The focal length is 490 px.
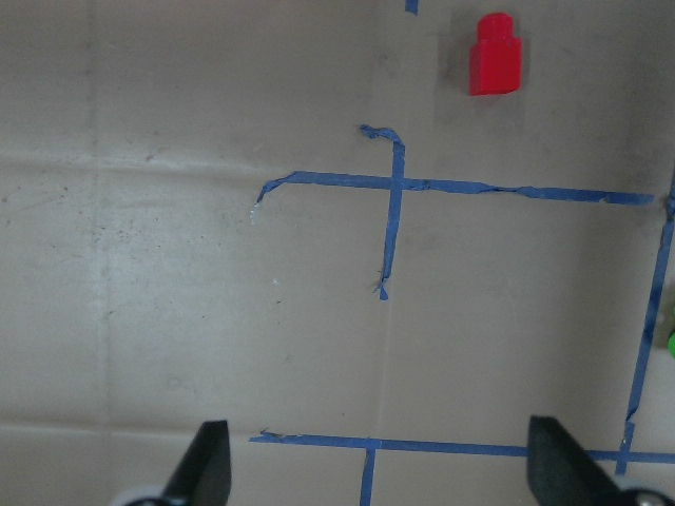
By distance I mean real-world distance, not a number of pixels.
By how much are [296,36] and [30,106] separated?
0.746 feet

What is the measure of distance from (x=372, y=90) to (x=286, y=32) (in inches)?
3.26

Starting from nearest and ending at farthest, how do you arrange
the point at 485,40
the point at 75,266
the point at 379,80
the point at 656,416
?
the point at 485,40, the point at 379,80, the point at 75,266, the point at 656,416

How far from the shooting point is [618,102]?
405 millimetres

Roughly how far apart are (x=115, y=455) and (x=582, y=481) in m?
0.464

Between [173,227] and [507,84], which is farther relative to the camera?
[173,227]

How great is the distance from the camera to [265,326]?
17.31 inches

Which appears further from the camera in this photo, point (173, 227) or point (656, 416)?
point (656, 416)

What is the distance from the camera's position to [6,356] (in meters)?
0.444

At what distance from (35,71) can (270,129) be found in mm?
196

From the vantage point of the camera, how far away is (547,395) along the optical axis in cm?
45.5

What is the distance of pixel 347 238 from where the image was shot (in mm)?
425

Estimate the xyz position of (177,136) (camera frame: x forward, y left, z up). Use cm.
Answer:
(40.8, 13.5, 9.7)

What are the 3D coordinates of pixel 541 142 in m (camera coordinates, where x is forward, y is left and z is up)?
(0.411, -0.169, 0.093)

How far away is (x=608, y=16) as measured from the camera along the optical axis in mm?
392

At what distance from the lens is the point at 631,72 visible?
40.1 centimetres

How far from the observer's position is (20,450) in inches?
18.17
